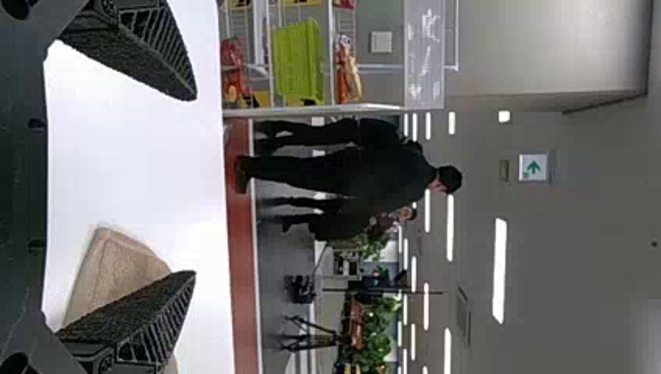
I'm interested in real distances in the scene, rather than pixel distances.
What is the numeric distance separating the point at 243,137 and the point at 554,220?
9.382 feet

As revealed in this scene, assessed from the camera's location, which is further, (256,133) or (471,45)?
(256,133)

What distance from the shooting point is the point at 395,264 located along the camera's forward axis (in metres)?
8.439

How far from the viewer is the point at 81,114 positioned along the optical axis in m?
0.308

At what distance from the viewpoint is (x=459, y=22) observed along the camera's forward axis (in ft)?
6.663

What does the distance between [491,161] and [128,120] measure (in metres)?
4.693

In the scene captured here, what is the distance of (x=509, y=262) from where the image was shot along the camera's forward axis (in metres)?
3.922

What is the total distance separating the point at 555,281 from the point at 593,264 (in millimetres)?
551

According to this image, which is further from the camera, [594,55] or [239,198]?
[239,198]

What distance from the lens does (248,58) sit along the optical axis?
6.135 feet

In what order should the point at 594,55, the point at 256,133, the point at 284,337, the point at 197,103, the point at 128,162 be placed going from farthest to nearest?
the point at 284,337 > the point at 256,133 > the point at 594,55 > the point at 197,103 > the point at 128,162

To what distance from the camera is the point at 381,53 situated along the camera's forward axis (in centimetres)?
212.9

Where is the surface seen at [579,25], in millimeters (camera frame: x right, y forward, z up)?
(1464, 1969, 944)

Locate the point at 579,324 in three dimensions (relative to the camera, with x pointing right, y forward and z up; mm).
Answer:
(1967, 2645, -1105)

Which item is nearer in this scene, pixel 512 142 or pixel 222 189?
pixel 222 189

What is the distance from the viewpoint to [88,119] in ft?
1.032

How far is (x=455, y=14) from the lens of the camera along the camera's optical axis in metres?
1.938

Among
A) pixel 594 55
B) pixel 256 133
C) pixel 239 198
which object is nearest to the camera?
pixel 594 55

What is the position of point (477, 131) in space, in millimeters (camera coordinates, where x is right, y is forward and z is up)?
(2177, 4979, 799)

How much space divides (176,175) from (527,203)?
375.5 cm

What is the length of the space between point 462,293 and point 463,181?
1912 millimetres

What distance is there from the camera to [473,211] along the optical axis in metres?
5.183

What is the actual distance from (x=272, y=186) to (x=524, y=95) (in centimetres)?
266.5
